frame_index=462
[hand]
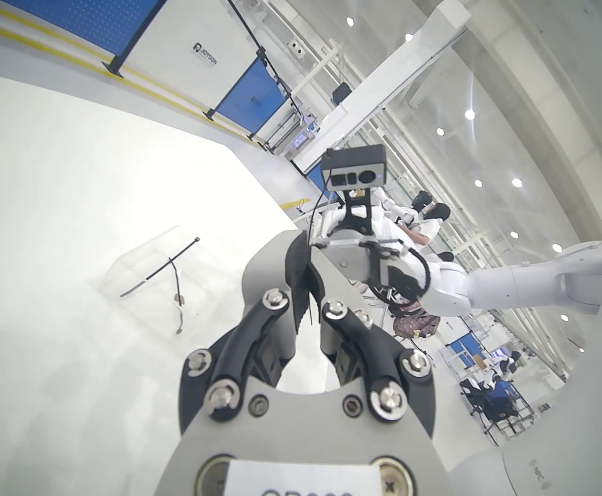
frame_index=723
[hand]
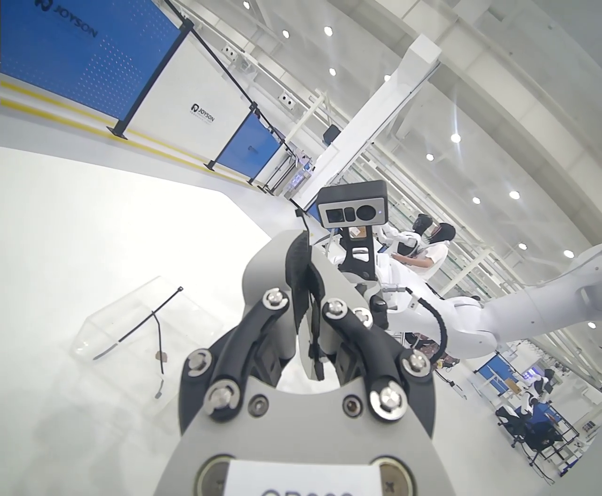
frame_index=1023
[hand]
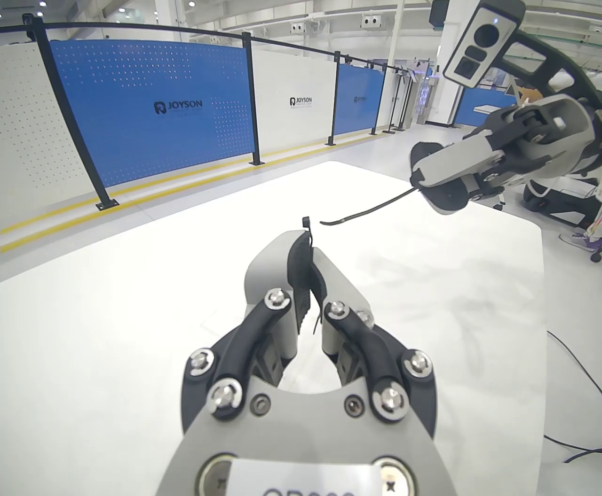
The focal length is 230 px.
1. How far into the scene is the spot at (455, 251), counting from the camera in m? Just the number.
0.37
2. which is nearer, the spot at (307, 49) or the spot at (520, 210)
spot at (520, 210)
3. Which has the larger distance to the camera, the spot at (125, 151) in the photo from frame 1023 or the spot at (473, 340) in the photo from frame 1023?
spot at (125, 151) in the photo from frame 1023
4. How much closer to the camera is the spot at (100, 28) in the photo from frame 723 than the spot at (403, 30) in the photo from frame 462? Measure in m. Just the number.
2.39
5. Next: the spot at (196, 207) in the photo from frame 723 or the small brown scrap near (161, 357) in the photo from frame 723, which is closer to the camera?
small brown scrap near (161, 357) in the photo from frame 723
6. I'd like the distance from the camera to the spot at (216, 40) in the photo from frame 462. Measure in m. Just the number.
2.15
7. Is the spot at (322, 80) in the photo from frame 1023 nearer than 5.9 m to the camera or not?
yep
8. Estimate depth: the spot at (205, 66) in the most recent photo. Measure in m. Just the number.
1.71
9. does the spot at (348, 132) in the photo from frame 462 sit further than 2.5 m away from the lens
yep
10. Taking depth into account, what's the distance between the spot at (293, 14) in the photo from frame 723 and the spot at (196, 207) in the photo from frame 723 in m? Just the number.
5.73
